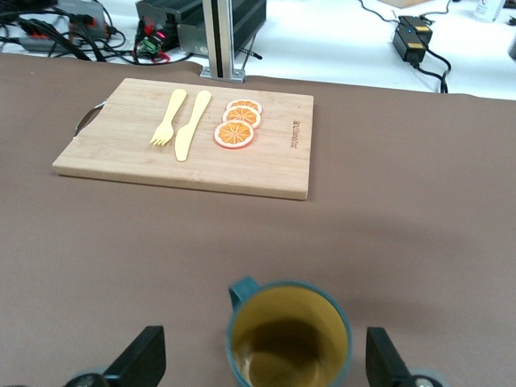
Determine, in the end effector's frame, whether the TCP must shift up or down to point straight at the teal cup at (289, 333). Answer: down
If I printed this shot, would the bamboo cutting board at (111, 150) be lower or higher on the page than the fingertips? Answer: higher
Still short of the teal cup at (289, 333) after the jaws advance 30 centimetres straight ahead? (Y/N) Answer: N
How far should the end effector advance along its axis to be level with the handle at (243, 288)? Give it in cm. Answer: 9.8 centimetres
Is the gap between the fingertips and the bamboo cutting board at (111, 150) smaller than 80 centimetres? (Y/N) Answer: Y
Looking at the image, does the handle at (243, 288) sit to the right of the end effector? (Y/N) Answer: N
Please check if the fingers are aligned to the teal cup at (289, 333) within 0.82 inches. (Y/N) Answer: N
